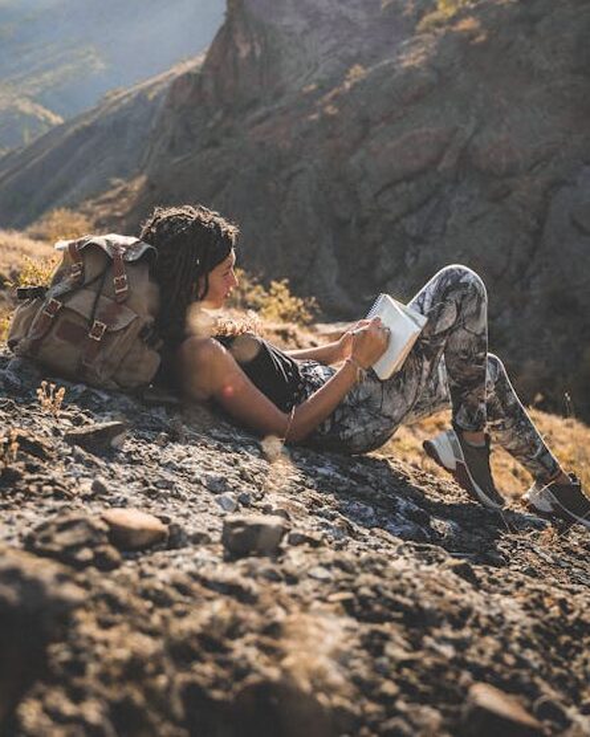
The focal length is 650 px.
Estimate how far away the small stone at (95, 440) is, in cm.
318.6
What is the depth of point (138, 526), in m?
2.213
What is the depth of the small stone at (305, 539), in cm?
254.3
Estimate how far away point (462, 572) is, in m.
2.625
